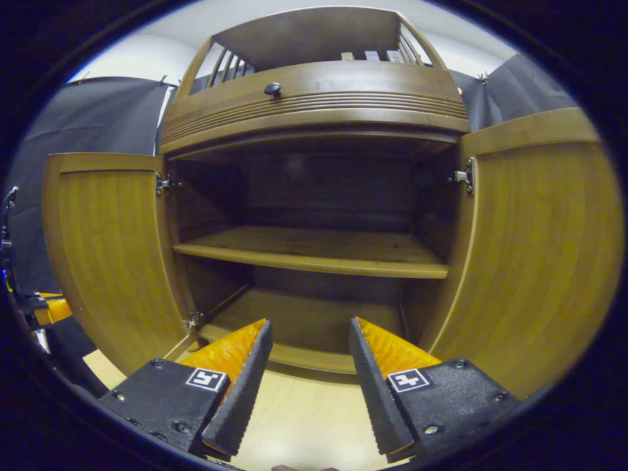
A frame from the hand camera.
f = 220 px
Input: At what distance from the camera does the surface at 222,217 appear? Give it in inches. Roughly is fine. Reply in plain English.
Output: The surface at 222,217 sits 22 in from the camera.
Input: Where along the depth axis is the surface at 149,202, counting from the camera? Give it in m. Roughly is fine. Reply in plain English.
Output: The z-distance from the camera to the surface at 149,202 is 0.32 m.
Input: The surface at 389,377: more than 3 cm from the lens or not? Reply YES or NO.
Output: YES.
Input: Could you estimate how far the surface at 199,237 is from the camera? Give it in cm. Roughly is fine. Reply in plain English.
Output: The estimated depth of the surface at 199,237 from the camera is 48 cm.
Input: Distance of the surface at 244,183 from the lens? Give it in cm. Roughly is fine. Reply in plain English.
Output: From the viewpoint of this photo, the surface at 244,183 is 64 cm away.
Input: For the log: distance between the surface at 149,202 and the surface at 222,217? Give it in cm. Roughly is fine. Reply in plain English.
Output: The real-world distance between the surface at 149,202 and the surface at 222,217 is approximately 25 cm.
